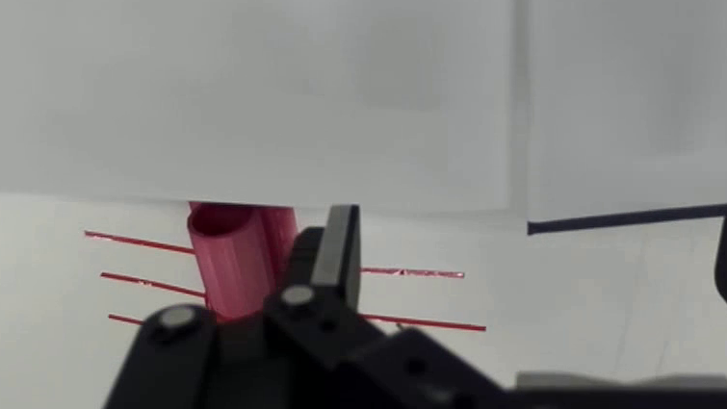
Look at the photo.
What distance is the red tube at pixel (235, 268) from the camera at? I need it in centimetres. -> ~25.8 centimetres
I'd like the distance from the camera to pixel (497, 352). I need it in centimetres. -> ~29.6 centimetres
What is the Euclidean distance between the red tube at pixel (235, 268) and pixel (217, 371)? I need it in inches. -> ~6.0 inches
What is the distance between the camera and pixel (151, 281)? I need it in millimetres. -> ~315 millimetres
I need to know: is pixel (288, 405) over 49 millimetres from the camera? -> yes
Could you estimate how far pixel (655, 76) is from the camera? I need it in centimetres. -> ~18.9 centimetres
